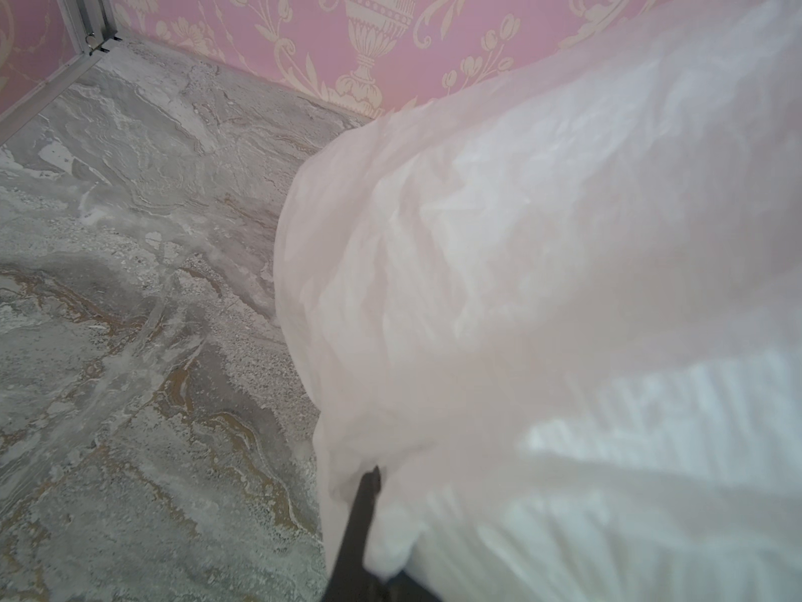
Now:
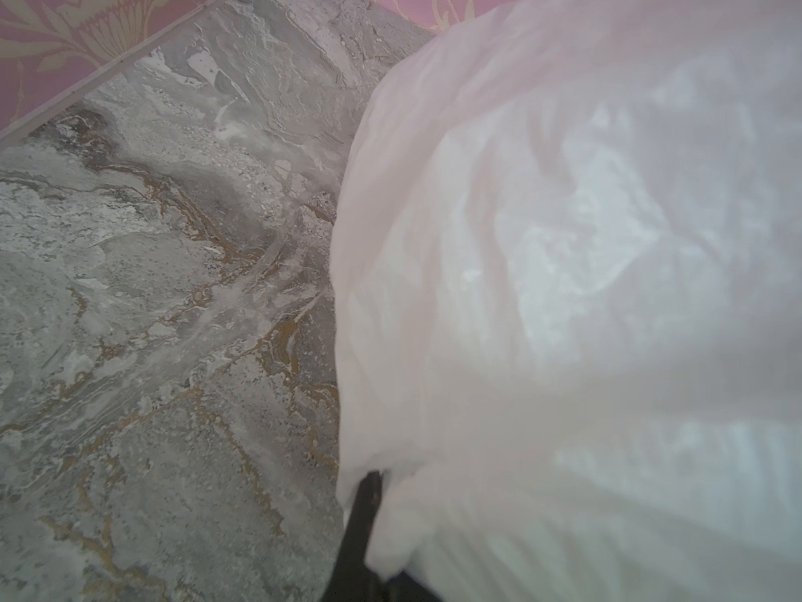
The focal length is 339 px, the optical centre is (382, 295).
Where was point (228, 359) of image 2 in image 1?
[128, 415]
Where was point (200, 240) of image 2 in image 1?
[84, 321]
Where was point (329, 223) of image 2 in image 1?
[205, 279]
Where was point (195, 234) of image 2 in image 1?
[77, 316]
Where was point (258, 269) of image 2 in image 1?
[143, 333]
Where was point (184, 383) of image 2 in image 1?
[91, 445]
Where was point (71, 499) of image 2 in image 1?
[1, 566]
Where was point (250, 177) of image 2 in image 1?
[123, 254]
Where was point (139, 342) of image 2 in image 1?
[40, 423]
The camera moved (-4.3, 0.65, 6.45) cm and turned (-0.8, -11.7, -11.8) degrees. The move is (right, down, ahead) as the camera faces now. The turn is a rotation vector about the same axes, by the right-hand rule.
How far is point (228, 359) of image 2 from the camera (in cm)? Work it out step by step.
Same point in image 1: (128, 415)
Lens distortion: small
Without the rotation = (128, 415) rotated by (0.8, 11.7, 11.8) degrees = (208, 355)
Parallax in x = 208 - 228 = -20 px
Pixels from centre = 208 - 382 = -174 px
Depth = (focal length * move right - pixels from centre * move ahead) / parallax = (339 * (-4.3) - (-174) * 6.45) / (-20) = (-1457.7 - (-1122.3)) / (-20) = -335.4 / (-20) = 16.8 cm
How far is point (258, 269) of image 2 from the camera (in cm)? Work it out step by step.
Same point in image 1: (143, 333)
Lens distortion: small
Without the rotation = (143, 333) rotated by (0.8, 11.7, 11.8) degrees = (233, 287)
Parallax in x = 233 - 258 = -25 px
Pixels from centre = 233 - 382 = -149 px
Depth = (focal length * move right - pixels from centre * move ahead) / parallax = (339 * (-4.3) - (-149) * 6.45) / (-25) = (-1457.7 - (-961.05)) / (-25) = -496.65 / (-25) = 19.9 cm
